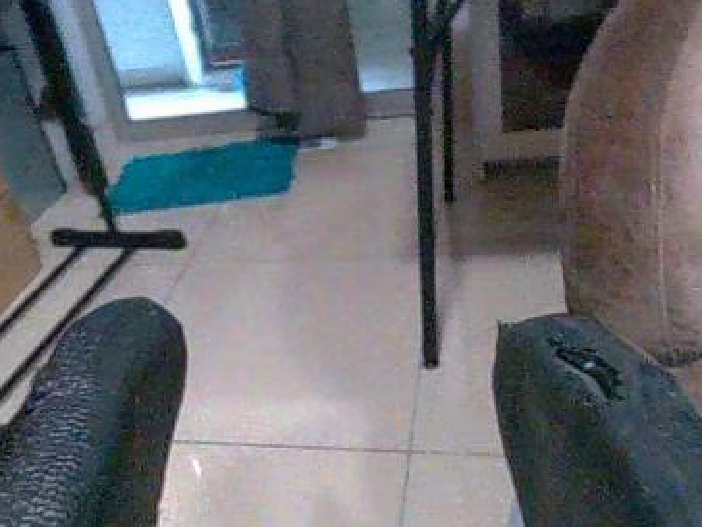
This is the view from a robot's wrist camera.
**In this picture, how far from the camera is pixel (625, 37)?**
75.5 centimeters.

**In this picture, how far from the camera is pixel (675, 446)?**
7.0 centimeters.

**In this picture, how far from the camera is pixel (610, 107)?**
71.7 centimeters.

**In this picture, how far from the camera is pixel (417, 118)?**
114.1 centimeters.

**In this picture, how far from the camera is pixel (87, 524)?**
6.1 centimeters.

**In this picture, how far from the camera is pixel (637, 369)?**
8.1 centimeters.

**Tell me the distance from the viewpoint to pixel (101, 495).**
6.3 centimeters.

